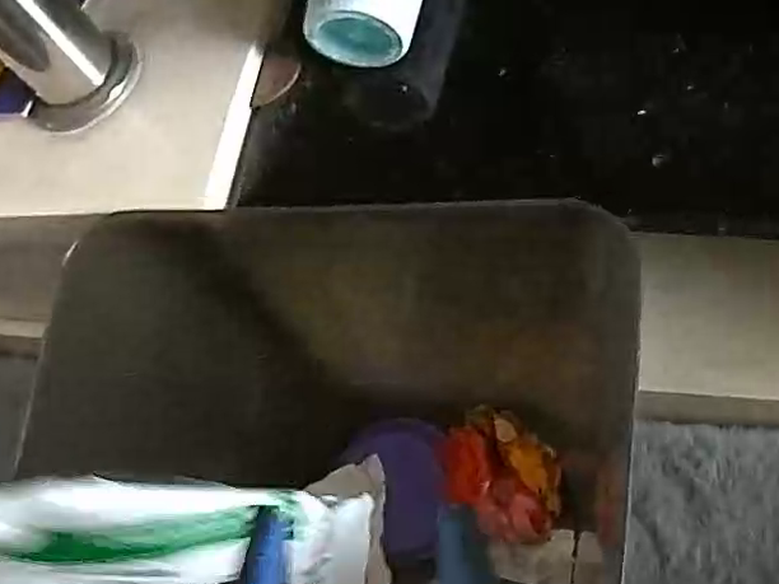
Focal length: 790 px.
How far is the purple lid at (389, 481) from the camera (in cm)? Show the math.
Physical size ≈ 7.1 cm
Endpoints: (388, 557), (391, 419)
Size in the image = √((391 - 388)² + (557 - 419)²) = 138 px
Depth = focal length · physical size / size in the image = 790 · 7.1 / 138 = 40.6 cm
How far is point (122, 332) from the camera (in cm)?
27.2
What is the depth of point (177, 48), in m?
0.296
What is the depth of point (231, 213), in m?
0.254
